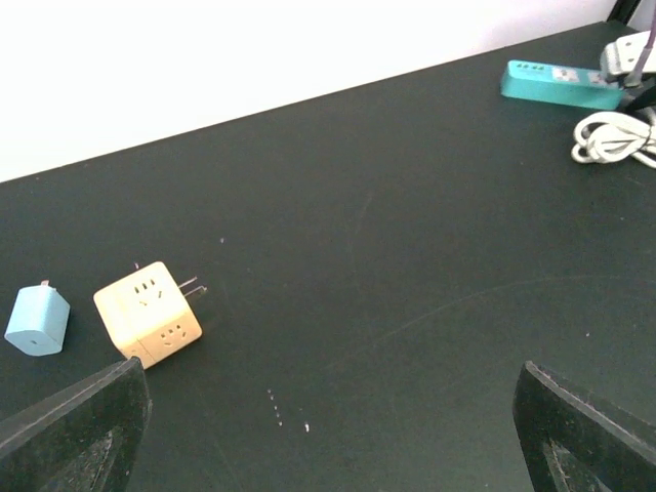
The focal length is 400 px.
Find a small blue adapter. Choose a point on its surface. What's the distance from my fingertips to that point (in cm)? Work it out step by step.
Where the fingertips would meet: at (331, 388), depth ≈ 9.6 cm
Small blue adapter: at (36, 320), depth ≈ 31.0 cm
Ahead = object depth - fingertip depth = 31.0 - 9.6 = 21.4 cm
Right of the fingertips ≈ -22.9 cm
Down from the fingertips ≈ 2.3 cm
Total distance = sqrt(ahead^2 + right^2 + down^2) = sqrt(21.4^2 + (-22.9)^2 + 2.3^2) = 31.4 cm
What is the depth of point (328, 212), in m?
0.439
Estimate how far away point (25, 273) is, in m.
0.388
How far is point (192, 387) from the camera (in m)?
0.321
